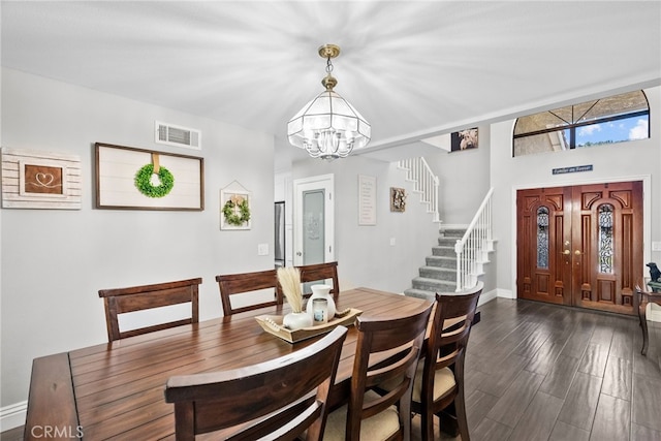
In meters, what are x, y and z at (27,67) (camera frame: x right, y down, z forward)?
(-2.12, -1.07, 2.14)

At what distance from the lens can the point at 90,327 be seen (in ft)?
8.00

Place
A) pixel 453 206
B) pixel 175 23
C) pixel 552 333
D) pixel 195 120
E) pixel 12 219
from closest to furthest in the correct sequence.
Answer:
pixel 175 23, pixel 12 219, pixel 195 120, pixel 552 333, pixel 453 206

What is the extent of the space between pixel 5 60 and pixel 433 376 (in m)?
3.29

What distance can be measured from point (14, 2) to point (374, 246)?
14.2ft

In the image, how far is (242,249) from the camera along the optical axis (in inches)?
135

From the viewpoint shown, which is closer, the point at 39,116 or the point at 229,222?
the point at 39,116

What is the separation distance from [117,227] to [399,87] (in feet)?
8.57

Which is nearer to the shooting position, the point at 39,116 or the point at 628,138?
the point at 39,116

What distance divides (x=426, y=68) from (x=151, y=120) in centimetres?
240

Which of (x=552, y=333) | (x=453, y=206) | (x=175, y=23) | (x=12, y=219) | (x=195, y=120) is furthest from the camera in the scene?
(x=453, y=206)

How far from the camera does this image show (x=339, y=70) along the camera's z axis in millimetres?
2180

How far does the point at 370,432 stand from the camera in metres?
1.32

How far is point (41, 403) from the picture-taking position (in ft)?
3.31

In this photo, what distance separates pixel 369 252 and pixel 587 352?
110 inches

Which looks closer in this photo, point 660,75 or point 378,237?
point 660,75

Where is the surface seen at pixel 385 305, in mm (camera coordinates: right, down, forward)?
(403, 618, 2230)

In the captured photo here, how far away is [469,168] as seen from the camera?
6.70 m

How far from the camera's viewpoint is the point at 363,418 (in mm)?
1195

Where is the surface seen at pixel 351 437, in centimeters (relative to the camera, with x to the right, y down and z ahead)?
(8, 81, 114)

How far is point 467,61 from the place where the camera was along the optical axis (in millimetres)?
2053

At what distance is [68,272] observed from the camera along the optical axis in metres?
2.35

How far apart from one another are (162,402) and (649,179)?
616cm
